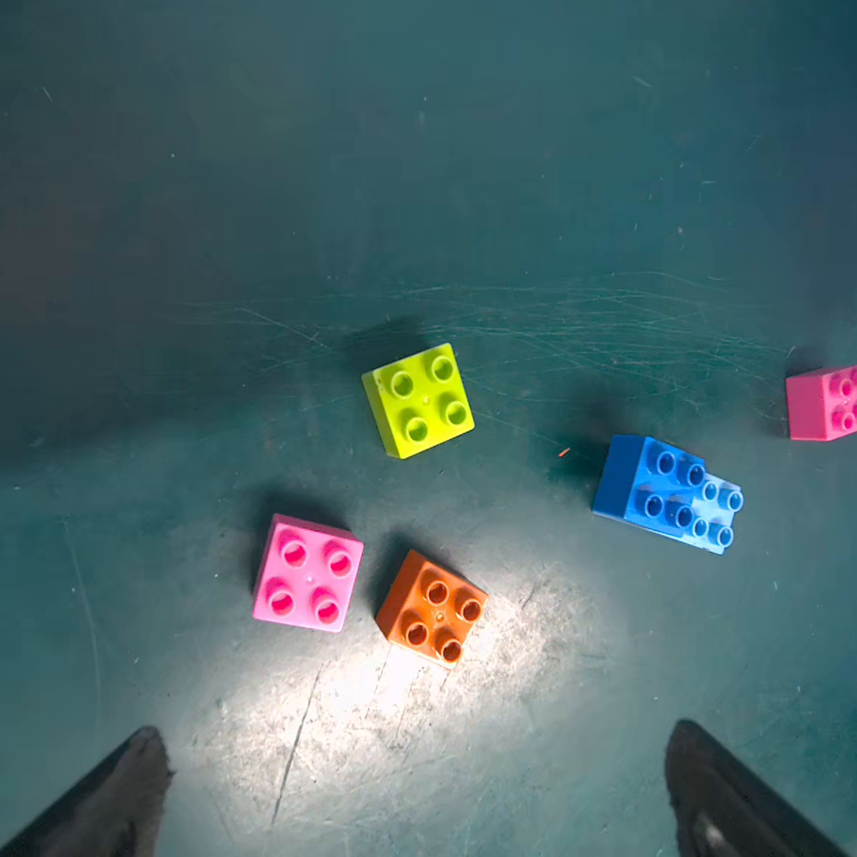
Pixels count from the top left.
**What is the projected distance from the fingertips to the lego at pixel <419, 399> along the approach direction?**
about 10.2 centimeters

